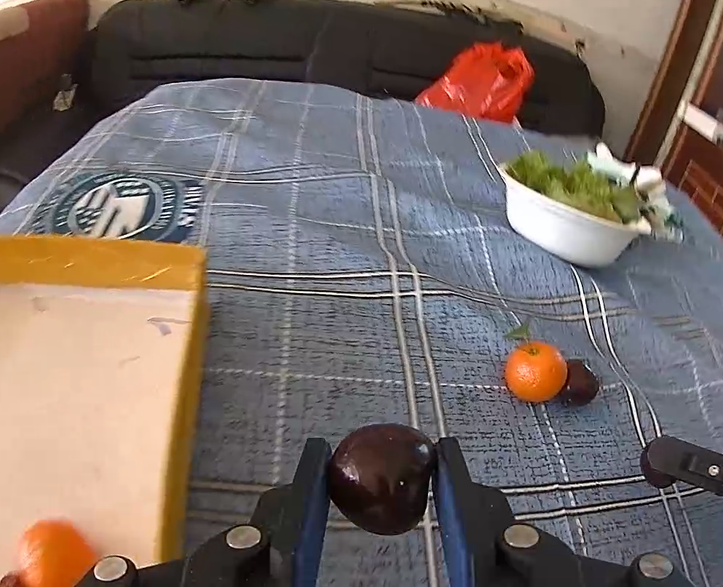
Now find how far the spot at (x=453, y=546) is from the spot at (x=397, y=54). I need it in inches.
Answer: Just about 59.1 in.
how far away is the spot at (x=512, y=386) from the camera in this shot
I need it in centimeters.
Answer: Depth: 25.0 cm.
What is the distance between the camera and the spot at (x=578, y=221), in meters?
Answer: The depth is 0.319 m.
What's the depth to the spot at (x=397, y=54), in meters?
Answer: Estimated at 1.320 m.
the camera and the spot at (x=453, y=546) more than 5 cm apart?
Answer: Yes
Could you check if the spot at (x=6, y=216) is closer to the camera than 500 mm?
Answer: Yes
